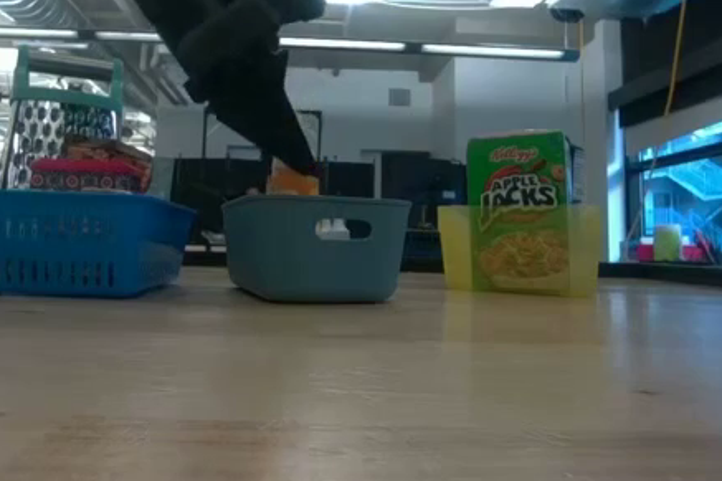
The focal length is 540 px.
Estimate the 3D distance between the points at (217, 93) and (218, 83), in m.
0.01
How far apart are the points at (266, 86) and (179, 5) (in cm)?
7.3
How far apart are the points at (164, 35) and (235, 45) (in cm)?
9.8
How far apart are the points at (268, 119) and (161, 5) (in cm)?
9.7
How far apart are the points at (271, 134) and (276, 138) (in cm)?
0.4
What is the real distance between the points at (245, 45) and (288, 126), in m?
0.08
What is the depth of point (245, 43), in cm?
27.4
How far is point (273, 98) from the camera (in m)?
0.34
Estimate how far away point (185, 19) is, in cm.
33.5
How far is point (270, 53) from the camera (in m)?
0.32
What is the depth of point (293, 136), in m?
0.35
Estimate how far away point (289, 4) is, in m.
0.34
